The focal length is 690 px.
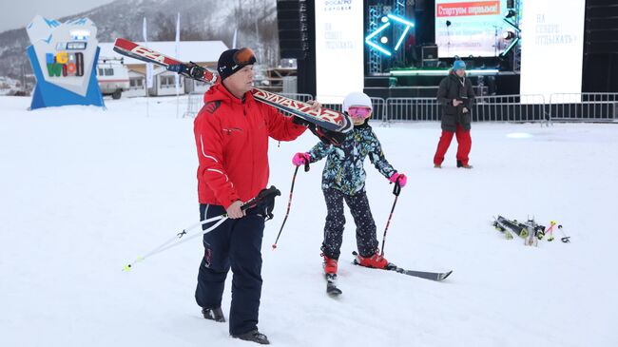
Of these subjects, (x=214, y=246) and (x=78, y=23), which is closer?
(x=214, y=246)

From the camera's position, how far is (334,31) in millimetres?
22391

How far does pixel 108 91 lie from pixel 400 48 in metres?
28.3

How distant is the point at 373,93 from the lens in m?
22.3

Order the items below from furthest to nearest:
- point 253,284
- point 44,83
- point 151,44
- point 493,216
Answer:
point 151,44
point 44,83
point 493,216
point 253,284

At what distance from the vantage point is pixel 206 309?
4.74 m

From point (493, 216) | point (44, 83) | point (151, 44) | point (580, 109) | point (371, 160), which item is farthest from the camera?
point (151, 44)

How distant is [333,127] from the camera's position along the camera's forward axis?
4512mm

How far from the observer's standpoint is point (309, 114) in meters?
4.45

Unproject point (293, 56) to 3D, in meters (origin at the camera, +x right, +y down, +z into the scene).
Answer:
(-0.52, -3.86, 22.69)

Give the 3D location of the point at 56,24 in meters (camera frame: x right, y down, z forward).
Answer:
(-10.92, -6.46, 29.73)

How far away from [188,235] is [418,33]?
58.4 feet

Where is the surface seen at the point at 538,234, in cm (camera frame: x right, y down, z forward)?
(238, 63, 714)

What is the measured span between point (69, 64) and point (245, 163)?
2694 centimetres

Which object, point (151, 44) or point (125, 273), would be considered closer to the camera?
point (125, 273)

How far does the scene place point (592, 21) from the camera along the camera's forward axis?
1842 cm

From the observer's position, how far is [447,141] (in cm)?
1213

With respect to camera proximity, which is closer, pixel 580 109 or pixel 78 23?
pixel 580 109

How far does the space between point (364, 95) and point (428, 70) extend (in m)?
16.5

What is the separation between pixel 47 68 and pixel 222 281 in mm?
26790

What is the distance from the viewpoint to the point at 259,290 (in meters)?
4.30

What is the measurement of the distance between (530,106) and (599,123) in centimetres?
204

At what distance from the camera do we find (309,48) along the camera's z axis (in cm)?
2284
